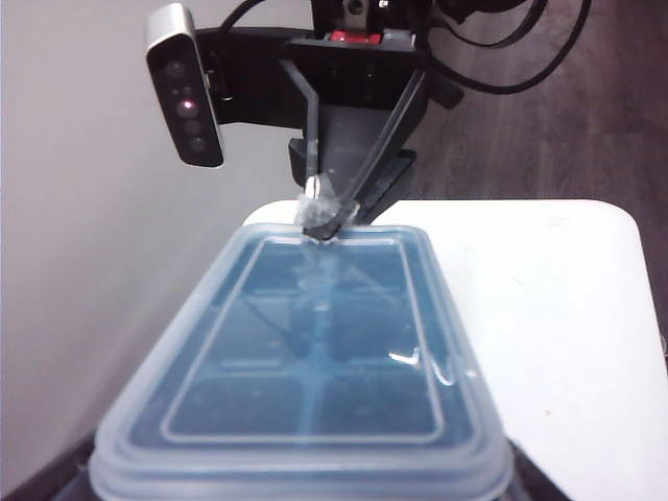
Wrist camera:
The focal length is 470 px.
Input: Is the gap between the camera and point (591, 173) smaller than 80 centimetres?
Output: No.
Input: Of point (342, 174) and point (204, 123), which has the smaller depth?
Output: Point (342, 174) is nearer.
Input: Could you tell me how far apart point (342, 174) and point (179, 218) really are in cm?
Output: It comes to 85.0 centimetres.
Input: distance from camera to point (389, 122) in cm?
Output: It's about 19.2 centimetres away.
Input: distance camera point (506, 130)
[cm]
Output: It's 191.8 centimetres away.
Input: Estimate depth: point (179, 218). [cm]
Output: About 96.6 centimetres from the camera.
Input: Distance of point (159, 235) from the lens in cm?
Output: Estimated at 91.6 centimetres.
